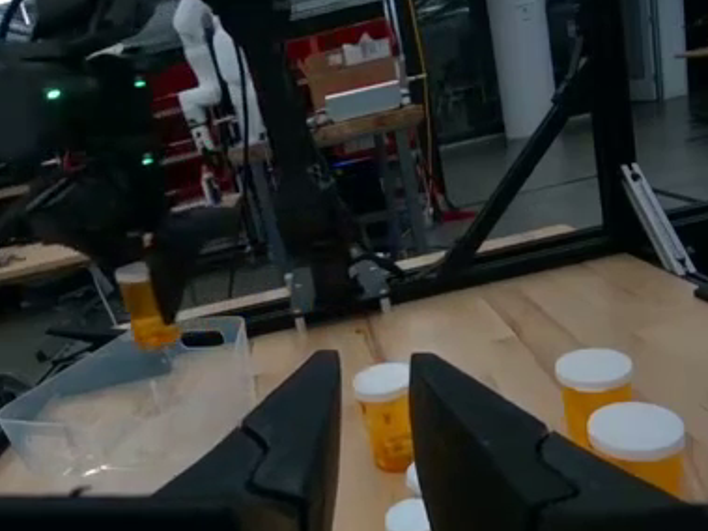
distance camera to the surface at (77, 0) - 42cm
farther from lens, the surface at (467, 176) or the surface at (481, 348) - The surface at (467, 176)
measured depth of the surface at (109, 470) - 48cm
